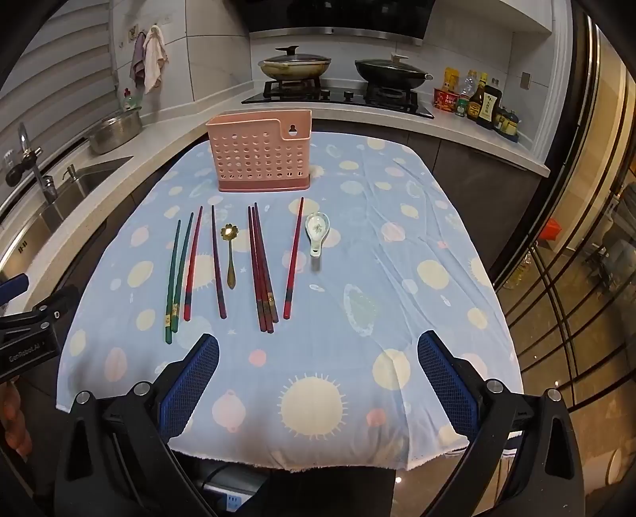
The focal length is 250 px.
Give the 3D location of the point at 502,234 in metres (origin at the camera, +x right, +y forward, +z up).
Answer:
(0.868, 0.933, 0.155)

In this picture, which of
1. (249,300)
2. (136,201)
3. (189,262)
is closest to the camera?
(249,300)

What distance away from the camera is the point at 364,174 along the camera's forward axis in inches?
19.93

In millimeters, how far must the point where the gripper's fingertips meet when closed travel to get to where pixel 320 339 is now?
143

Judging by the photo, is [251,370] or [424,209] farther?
[424,209]

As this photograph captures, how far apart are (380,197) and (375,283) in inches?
8.13

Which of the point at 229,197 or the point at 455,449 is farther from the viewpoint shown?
the point at 229,197

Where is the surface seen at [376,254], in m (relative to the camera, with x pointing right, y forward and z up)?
(0.082, 0.352, 0.018)

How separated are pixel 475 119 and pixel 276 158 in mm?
1086

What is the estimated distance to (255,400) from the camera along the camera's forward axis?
0.710 ft

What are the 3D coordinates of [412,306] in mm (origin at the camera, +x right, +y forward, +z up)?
(117, 297, -49)

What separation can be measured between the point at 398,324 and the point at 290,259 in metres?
0.168

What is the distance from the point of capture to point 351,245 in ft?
1.184

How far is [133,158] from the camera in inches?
19.41

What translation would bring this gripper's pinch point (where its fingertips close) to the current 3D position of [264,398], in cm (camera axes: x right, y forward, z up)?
(-5.7, 8.9, -9.5)

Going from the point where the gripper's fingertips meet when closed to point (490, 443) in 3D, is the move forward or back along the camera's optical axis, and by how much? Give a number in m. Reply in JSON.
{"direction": "back", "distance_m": 0.089}

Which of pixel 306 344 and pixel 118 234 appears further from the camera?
pixel 118 234

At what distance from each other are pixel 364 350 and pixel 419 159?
22.18 inches

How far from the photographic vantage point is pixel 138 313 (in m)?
0.269

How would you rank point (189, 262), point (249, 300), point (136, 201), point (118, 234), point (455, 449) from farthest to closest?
point (136, 201) > point (118, 234) > point (189, 262) > point (249, 300) > point (455, 449)

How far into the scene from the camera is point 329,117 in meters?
0.724

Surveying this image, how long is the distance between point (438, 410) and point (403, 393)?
4.6cm

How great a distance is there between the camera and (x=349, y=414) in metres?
0.211

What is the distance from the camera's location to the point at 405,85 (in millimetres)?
759

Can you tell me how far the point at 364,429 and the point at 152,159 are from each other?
69.9 cm

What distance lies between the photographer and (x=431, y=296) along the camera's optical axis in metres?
0.307

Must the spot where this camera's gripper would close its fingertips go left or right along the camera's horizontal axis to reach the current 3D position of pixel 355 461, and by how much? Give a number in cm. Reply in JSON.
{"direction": "right", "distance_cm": 3.3}
